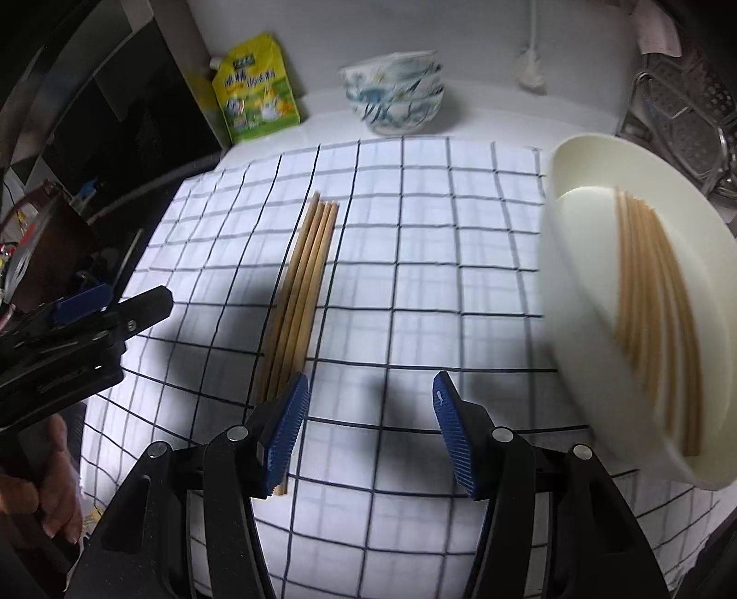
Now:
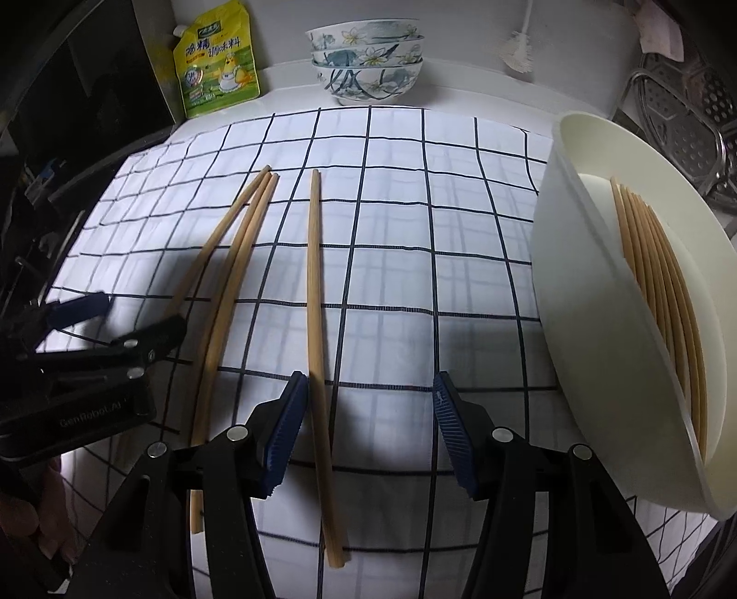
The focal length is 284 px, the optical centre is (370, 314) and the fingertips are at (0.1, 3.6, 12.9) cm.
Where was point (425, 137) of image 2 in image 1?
[451, 164]
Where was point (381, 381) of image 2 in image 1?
[421, 365]
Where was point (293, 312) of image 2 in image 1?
[353, 315]
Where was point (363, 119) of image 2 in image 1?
[397, 150]
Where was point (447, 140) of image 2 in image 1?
[469, 166]
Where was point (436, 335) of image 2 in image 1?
[462, 332]
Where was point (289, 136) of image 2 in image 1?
[335, 167]
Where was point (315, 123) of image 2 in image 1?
[357, 154]
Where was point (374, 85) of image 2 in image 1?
[404, 117]
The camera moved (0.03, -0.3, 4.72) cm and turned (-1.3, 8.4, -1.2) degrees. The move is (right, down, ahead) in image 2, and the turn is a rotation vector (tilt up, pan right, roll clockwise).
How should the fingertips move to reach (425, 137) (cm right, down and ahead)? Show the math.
In image 1: (451, 164)
Lens distortion: too large to triangulate
Depth by eye ≈ 20.1 cm
Right of the camera ≈ 4.7 cm
Down from the camera ≈ -14.8 cm
Offset = (right, down, depth) − fingertips = (4.7, -14.8, 20.1) − (0.1, 3.6, 12.9) = (4.6, -18.4, 7.2) cm
Between the fingers? no
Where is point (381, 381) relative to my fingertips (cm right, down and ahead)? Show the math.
In image 1: (421, 365)
Lens distortion: small
Without the rotation = (421, 365) rotated by (1.3, -8.4, 1.2) degrees = (378, 358)
Disparity in y = 358 − 381 = -23 px
Pixels from centre = 358 − 314 = 44 px
Depth = (focal length × move down − pixels from centre × move ahead) ÷ disparity = (284 × (-0.3) − 44 × 4.72) ÷ (-23) = (-85.2 − 207.68) ÷ (-23) = -292.88 ÷ (-23) = 12.7 cm
Right of the camera = (x − centre x) × depth ÷ focal length = (381 − 370) × 12.7 ÷ 284 = 0.5 cm
Down from the camera = (y − centre y) × depth ÷ focal length = (381 − 314) × 12.7 ÷ 284 = 3.0 cm
Offset = (right, down, depth) − fingertips = (0.5, 3.0, 12.7) − (0.1, 3.6, 12.9) = (0.4, -0.6, -0.2) cm
Between the fingers? yes
